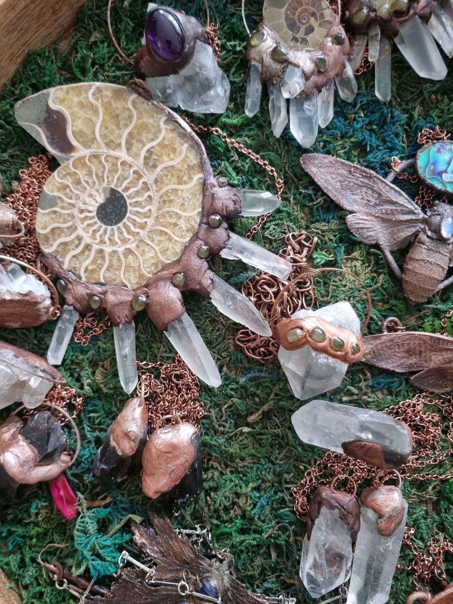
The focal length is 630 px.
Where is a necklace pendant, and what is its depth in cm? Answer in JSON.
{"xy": [354, 433], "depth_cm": 24.6}
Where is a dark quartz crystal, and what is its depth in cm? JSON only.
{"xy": [44, 437], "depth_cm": 24.8}
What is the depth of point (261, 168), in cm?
26.7
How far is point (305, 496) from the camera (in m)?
0.26
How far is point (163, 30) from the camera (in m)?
0.23
